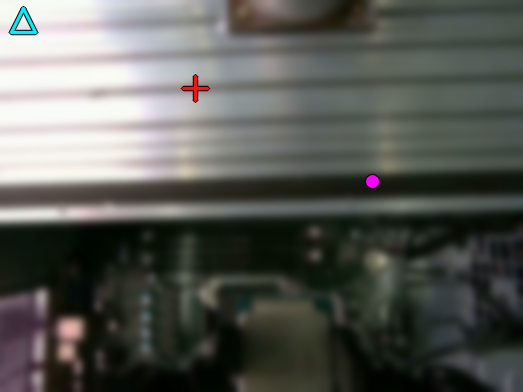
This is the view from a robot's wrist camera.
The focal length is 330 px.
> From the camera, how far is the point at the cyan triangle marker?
361 mm
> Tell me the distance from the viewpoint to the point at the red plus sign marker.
342 mm
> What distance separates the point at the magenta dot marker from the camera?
151 mm
